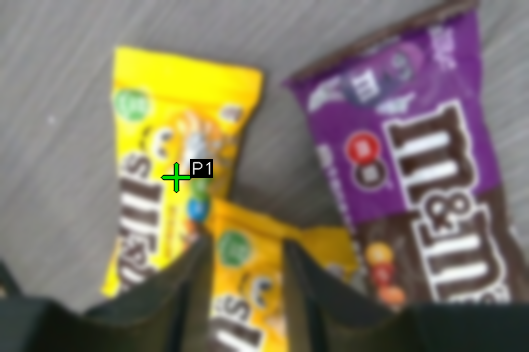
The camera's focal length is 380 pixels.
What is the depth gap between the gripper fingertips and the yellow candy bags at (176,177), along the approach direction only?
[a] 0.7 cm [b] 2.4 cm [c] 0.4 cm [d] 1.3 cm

b

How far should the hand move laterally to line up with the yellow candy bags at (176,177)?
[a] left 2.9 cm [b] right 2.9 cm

a

